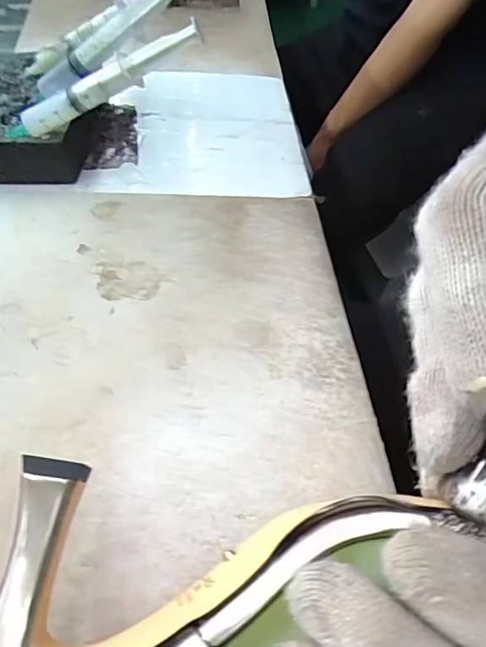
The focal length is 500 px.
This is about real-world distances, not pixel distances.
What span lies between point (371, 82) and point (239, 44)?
1.205ft

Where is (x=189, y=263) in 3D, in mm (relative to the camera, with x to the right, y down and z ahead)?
(-33, -37, 312)

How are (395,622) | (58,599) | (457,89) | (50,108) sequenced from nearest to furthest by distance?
(395,622) < (58,599) < (50,108) < (457,89)

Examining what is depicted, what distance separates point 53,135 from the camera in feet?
1.115

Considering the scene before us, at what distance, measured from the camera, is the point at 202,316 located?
28.8 cm

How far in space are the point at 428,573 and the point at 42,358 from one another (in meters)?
0.217

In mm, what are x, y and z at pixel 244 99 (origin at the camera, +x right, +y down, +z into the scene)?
(2, -194, 440)

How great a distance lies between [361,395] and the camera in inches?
10.22

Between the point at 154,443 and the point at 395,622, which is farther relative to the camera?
the point at 154,443

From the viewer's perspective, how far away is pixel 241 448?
0.239m

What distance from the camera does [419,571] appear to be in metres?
0.121

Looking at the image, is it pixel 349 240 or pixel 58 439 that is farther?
pixel 349 240

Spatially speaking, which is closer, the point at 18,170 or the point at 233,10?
the point at 18,170

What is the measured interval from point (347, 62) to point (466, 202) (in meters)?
0.878

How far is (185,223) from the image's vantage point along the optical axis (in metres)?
0.336

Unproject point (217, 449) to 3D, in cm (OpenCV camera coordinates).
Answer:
(-1.2, 6.1, 23.9)

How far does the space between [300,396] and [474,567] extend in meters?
0.140

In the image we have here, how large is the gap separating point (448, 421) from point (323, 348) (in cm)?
13.8

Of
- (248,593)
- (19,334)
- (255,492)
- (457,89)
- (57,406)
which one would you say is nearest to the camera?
(248,593)

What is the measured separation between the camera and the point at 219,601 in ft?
0.513

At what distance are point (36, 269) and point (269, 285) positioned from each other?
0.144 meters

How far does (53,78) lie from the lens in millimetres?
356

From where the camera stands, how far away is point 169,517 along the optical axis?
22.0cm
